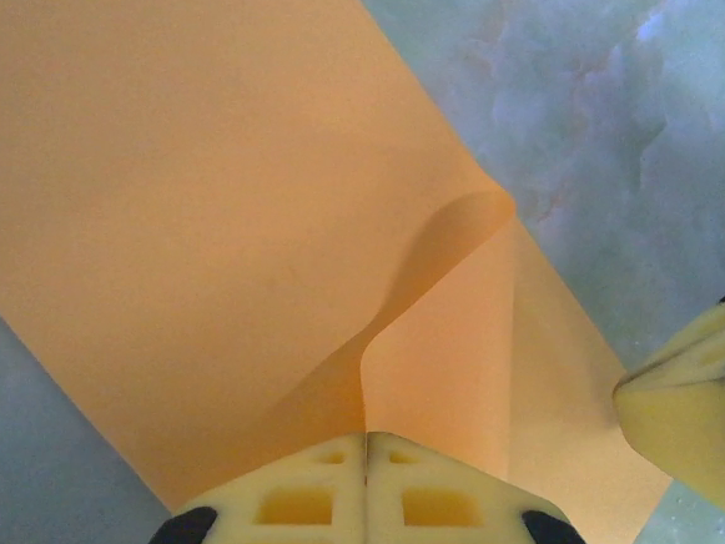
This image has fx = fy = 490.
which one closer to camera, the paper near 337,225 or the surface at 719,228?
the paper near 337,225
Estimate how far from the lens the surface at 140,134 is.
9.5 centimeters
Compute the depth of the surface at 189,181 in camera coordinates.
9.7 centimeters
